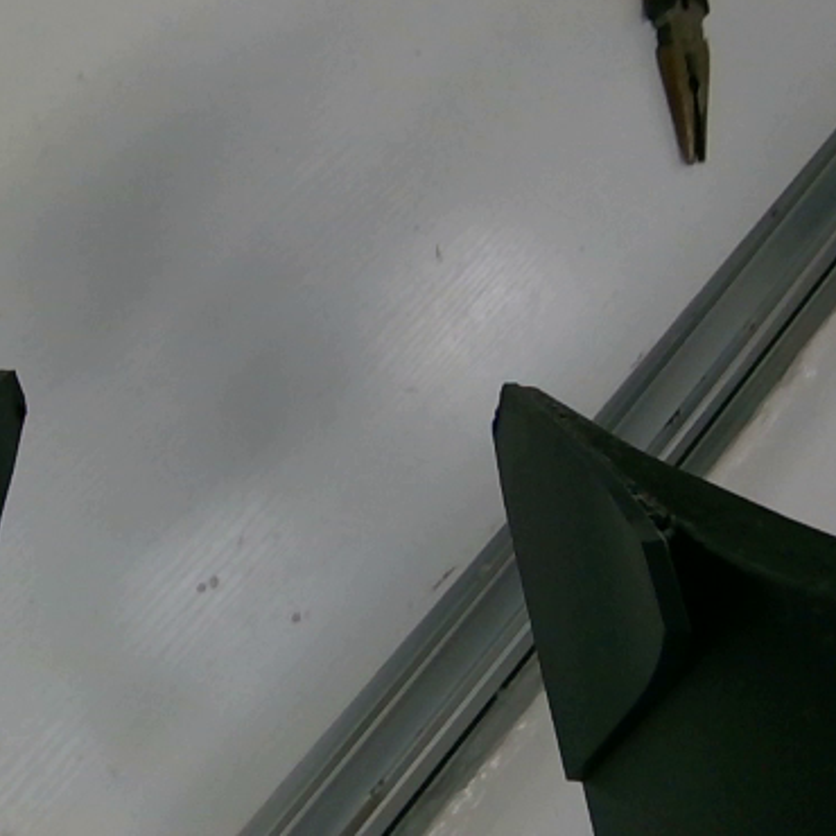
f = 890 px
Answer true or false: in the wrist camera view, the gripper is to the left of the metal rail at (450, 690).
True
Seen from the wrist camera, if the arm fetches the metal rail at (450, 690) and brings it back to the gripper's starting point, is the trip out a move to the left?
No
